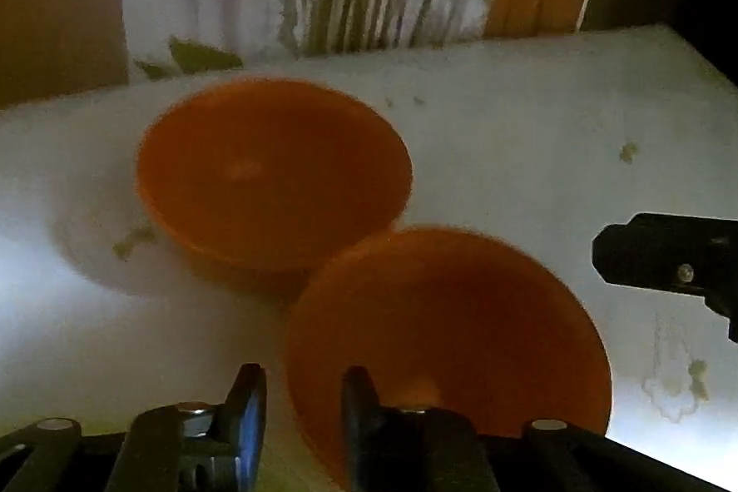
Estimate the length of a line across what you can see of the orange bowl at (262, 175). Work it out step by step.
True size ≈ 10.6 cm
Opposite edges: (136, 176), (411, 176)
Apparent size = 411 - 136 = 275 px
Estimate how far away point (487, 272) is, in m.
0.20
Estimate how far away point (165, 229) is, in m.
0.23
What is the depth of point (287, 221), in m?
0.27
